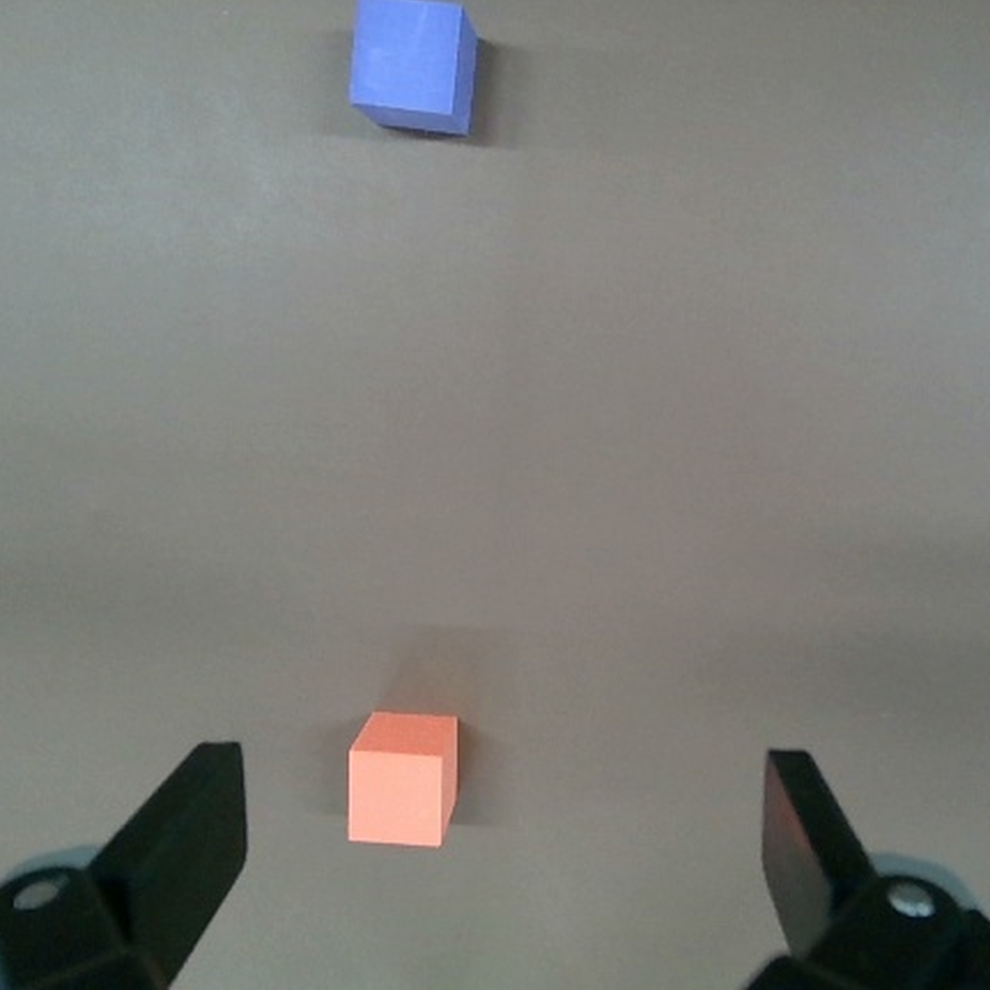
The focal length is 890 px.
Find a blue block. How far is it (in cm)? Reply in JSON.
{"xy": [414, 53], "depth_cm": 50.3}
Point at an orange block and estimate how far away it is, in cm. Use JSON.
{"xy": [405, 754], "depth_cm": 56.5}
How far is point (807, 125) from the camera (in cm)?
55.6
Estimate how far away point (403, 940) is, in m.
0.65
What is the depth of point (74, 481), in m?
0.60
